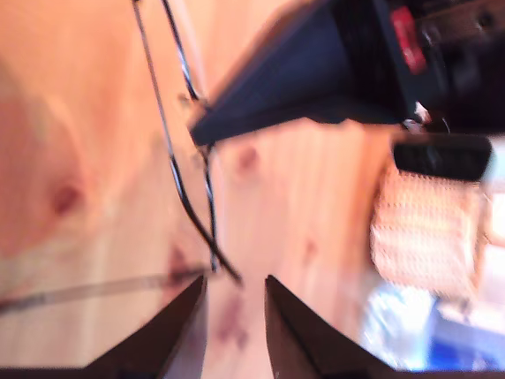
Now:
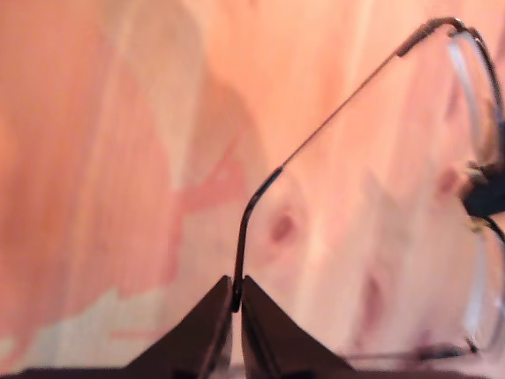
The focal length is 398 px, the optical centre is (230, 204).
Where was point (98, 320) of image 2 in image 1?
out of view
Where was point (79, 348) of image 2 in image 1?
out of view
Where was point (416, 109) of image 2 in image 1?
[212, 87]
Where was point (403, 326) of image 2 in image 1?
[213, 293]
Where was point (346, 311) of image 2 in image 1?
[149, 282]
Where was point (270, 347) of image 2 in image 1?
on the gripper
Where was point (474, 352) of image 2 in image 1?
hidden
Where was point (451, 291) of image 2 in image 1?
[259, 258]
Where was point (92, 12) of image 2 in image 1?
out of view
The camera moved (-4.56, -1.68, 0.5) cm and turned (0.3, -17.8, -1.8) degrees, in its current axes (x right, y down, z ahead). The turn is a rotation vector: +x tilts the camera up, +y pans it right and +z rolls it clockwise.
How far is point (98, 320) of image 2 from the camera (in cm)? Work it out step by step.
In image 1: out of view, so can't triangulate
Depth by eye ≈ 16.7 cm
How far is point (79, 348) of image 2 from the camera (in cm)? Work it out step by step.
In image 1: out of view, so can't triangulate
Depth by eye ≈ 16.5 cm
